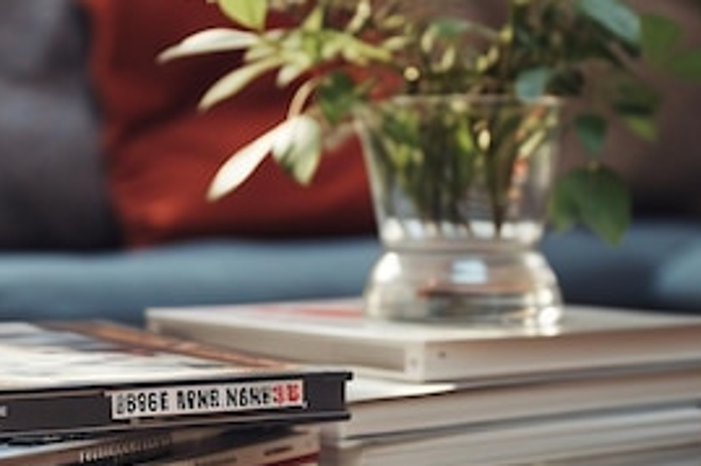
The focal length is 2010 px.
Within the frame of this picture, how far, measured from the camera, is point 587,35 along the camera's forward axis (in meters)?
1.25

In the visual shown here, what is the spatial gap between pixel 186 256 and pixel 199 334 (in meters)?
1.00

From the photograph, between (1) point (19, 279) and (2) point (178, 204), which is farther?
(2) point (178, 204)

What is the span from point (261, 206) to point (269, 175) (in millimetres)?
52

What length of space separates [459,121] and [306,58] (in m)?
0.10

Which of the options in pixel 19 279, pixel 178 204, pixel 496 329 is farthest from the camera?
pixel 178 204

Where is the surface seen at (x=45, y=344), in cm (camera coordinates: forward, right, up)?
(102, -16, -6)

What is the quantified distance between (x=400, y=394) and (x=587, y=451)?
5.6 inches

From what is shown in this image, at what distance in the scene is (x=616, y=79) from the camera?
1344 mm

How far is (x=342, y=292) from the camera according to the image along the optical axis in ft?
7.13

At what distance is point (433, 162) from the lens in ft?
3.99

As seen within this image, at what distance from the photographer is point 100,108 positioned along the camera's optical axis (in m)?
2.57

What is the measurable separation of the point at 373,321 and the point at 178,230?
1269 mm

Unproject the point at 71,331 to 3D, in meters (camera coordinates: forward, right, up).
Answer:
(1.10, -0.15, -0.05)

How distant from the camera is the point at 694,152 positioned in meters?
2.95

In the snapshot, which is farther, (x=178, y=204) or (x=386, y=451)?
(x=178, y=204)

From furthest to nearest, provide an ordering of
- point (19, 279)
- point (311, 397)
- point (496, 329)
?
point (19, 279) > point (496, 329) > point (311, 397)

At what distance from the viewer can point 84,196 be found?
250cm

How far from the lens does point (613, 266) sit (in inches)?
96.8

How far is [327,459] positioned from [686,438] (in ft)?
0.85

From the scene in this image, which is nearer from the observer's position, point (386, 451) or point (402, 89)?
point (386, 451)

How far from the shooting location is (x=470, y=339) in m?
1.10

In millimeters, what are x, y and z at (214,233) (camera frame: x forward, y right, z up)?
(2495, -168, 0)
